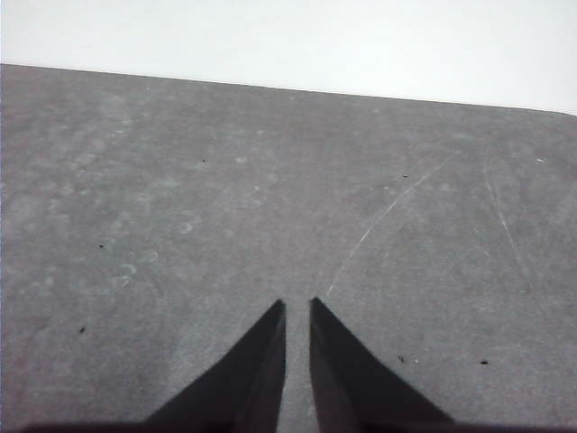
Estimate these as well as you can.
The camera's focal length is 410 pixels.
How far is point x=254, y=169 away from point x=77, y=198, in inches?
About 7 inches apart.

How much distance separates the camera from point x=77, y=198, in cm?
The depth is 37 centimeters.

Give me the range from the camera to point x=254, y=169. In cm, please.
I'd estimate 45 centimeters.

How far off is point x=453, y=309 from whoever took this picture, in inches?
12 inches from the camera.

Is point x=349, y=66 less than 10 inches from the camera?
no

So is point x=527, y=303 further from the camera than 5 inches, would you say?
yes

